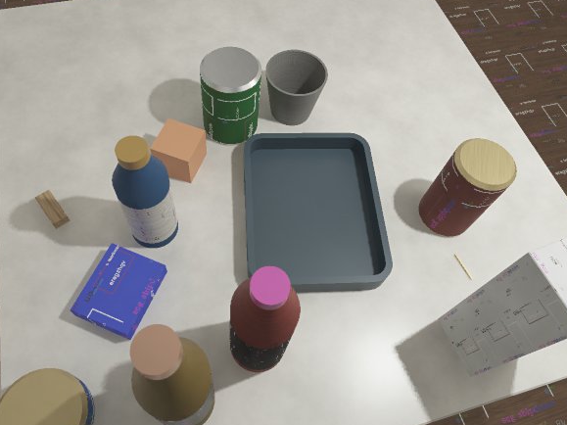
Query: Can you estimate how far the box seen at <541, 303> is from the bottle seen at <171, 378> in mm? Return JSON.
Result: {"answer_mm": 290}
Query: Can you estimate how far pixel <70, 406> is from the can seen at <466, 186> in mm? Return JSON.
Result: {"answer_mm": 446}
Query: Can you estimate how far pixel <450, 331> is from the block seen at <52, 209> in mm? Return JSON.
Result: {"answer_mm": 474}
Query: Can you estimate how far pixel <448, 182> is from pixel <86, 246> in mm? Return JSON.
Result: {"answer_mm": 417}
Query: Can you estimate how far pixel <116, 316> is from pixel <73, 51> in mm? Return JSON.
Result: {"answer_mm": 420}
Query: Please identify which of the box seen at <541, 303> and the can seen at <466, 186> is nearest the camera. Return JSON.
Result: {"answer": "box"}
